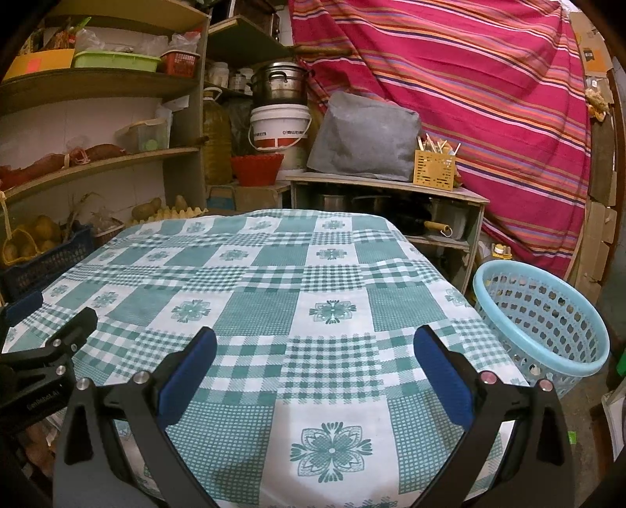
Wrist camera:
- How much distance separates the camera from the red basket at (256,167)?
- Approximately 87.2 cm.
- For the green-and-white checked cloth at (273,296) and the striped pink cloth at (469,97), whose distance to the camera is larger?
- The striped pink cloth.
- How much extra distance from the camera does the white bucket at (280,125) have compared with the spot at (287,249)?
- Approximately 56.6 cm.
- What depth would a depth sensor at the camera report for the spot at (259,130)?
- Approximately 100.8 cm.
- The spot at (226,316) and the spot at (395,389): which of them is farther from the lens?
- The spot at (226,316).
- Range to the spot at (414,371)?
- Approximately 16.6 cm.
- Depth reading at the spot at (495,142)?
- Approximately 82.3 cm.
